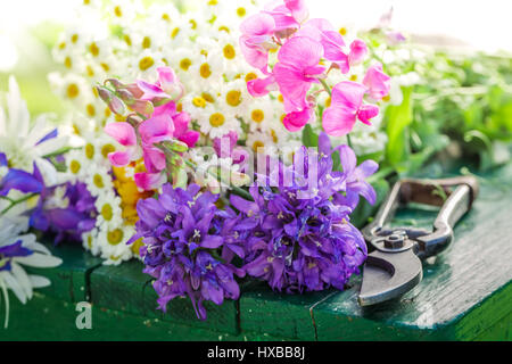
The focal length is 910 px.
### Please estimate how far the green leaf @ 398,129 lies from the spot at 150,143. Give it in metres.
0.292 m.

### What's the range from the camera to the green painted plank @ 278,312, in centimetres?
64.8 cm.

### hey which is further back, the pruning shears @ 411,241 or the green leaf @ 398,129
The green leaf.

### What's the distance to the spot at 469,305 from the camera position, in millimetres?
620 mm.

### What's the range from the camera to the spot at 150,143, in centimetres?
64.0 cm.

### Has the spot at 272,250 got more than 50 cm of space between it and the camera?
Yep.

